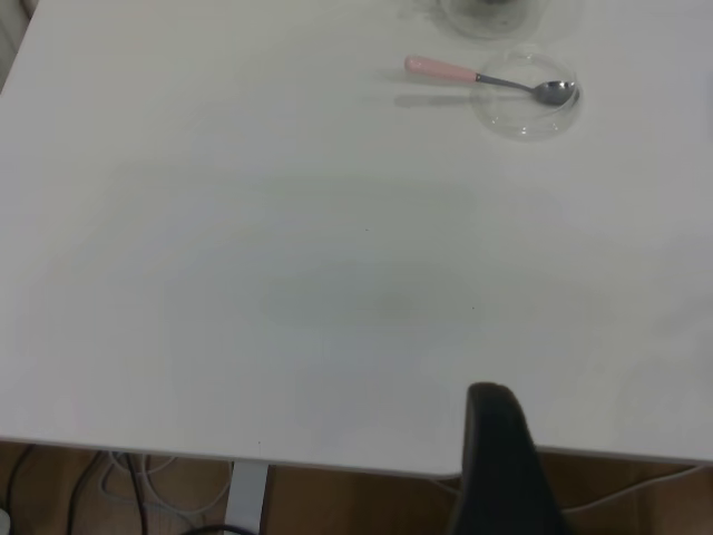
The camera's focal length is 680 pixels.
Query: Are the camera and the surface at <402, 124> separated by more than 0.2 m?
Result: Yes
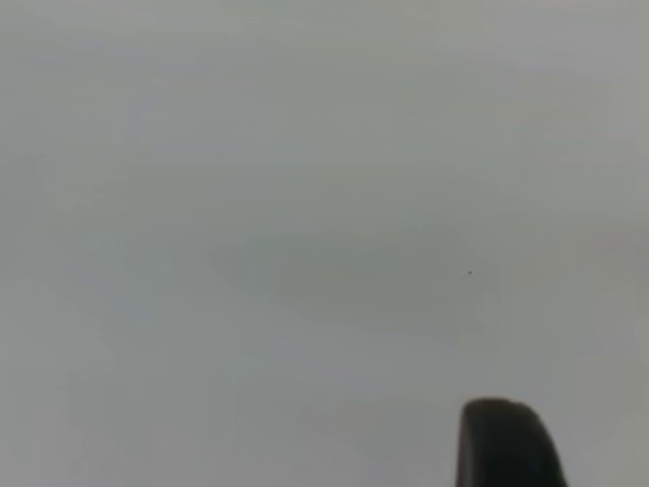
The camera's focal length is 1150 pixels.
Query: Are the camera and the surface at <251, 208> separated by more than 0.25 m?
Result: Yes
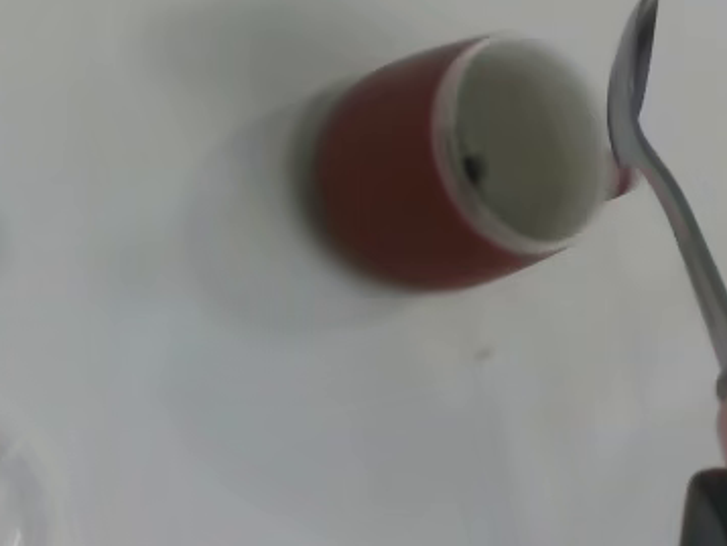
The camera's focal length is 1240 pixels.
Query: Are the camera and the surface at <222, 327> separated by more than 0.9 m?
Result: No
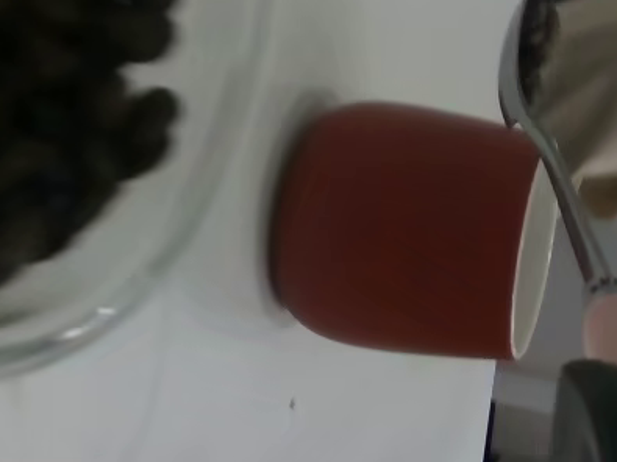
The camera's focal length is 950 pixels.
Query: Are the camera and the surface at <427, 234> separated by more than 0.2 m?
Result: Yes
